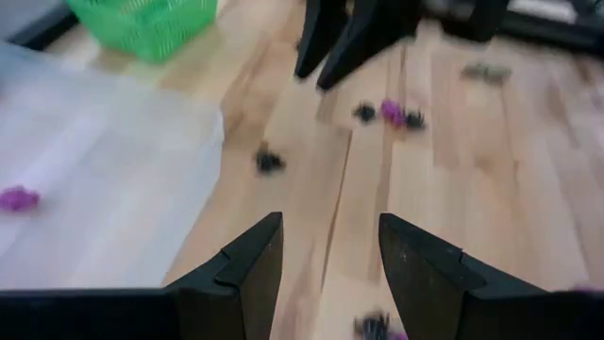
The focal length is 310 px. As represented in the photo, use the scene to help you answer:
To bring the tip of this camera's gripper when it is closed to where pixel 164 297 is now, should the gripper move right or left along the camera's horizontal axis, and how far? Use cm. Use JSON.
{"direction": "left", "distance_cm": 2.6}

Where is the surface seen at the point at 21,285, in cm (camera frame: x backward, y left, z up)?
(-20.6, 19.3, -7.7)

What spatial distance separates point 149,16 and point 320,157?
315 millimetres

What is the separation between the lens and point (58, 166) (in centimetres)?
26.0

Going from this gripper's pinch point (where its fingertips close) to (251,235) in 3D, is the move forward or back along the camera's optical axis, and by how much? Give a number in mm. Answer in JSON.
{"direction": "back", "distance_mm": 25}

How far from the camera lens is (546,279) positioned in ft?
0.832

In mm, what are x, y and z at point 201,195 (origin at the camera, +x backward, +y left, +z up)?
(-260, 88, -20)

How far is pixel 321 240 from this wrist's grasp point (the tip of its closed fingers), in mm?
146

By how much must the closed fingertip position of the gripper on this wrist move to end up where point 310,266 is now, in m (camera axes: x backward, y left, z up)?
(-0.128, 0.005, -0.054)

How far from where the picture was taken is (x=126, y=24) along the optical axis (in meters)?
0.305

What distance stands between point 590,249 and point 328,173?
24.7 centimetres

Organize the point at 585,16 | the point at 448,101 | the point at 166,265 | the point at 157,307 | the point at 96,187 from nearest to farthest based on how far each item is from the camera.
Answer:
the point at 157,307 → the point at 166,265 → the point at 96,187 → the point at 448,101 → the point at 585,16

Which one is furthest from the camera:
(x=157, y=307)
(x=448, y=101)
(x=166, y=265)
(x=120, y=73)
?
(x=448, y=101)

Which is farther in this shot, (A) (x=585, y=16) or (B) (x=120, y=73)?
(A) (x=585, y=16)

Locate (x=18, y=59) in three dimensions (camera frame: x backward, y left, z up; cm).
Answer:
(-24.7, 23.3, 9.3)

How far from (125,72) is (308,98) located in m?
0.205

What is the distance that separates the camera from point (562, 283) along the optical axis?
0.252 metres

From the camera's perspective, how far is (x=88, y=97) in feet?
0.901

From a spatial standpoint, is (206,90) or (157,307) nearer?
(157,307)

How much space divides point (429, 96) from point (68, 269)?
393mm

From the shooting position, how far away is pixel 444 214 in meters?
0.278

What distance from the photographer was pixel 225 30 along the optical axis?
0.403 meters

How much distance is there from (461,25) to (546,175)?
21.8cm

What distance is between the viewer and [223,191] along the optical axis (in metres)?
0.266

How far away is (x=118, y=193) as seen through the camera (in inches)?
9.96

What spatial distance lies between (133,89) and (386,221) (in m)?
0.225

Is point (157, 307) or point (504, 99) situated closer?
point (157, 307)
